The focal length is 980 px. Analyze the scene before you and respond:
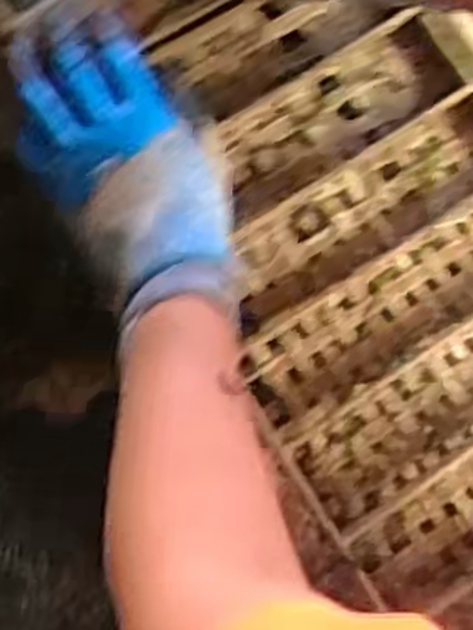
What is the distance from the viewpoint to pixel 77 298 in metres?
0.66

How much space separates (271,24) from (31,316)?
25.1 centimetres

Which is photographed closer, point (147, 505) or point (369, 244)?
point (147, 505)

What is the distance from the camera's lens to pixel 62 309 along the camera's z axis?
663mm

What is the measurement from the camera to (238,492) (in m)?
0.41

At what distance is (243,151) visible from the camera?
0.61 metres

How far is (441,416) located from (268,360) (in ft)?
0.36

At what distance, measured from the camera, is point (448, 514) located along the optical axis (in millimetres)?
600

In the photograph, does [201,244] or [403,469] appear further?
[403,469]

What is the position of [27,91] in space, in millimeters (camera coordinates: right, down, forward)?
(-118, -125, 538)

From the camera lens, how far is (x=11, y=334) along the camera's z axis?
2.163ft

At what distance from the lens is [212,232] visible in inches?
20.65

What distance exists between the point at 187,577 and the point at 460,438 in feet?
0.94

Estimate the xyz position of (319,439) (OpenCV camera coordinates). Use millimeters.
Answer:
(49, 73, 600)

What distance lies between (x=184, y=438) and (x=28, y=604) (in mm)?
190

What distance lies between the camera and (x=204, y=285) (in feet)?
1.67

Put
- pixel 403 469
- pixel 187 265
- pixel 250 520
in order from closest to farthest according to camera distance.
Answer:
pixel 250 520 → pixel 187 265 → pixel 403 469

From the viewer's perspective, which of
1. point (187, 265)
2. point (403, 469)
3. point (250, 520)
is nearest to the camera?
point (250, 520)

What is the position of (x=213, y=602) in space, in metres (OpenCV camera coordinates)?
(-0.008, 0.099, 0.355)

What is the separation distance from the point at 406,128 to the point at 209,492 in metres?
0.30

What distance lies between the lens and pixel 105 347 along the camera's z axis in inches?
26.59

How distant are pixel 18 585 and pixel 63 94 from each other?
27.5 centimetres

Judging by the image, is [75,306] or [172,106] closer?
[172,106]
